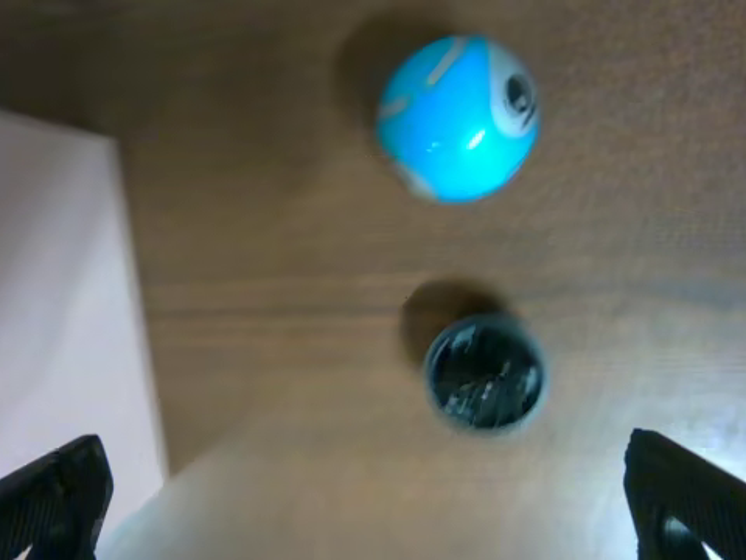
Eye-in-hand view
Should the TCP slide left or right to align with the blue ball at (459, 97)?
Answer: Right, I think.
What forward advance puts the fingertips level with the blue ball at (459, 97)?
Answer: 10.8 cm forward.
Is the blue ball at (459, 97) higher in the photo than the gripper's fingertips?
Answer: Yes.
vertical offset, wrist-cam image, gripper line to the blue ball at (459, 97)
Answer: 5.6 cm up.
